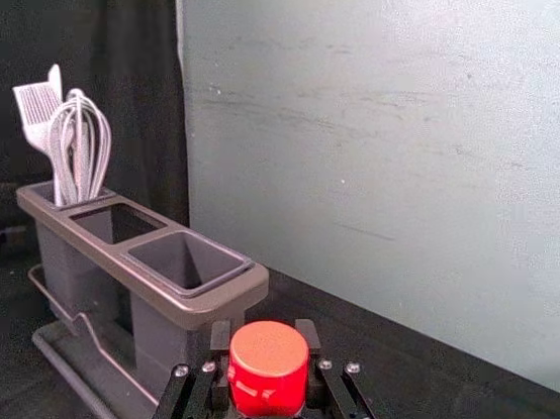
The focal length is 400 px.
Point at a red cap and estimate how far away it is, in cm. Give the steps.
Position in the image: (269, 351)
Edge pixels: (229, 366), (307, 371)
Size in the image = √((307 - 229)² + (371 - 366)²) = 78 px
Physical size ≈ 2.5 cm
Depth = focal length × physical size / size in the image = 400 × 2.5 / 78 = 12.8 cm
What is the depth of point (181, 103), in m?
0.951
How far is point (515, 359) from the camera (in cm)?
64.0
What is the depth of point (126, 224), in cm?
29.9
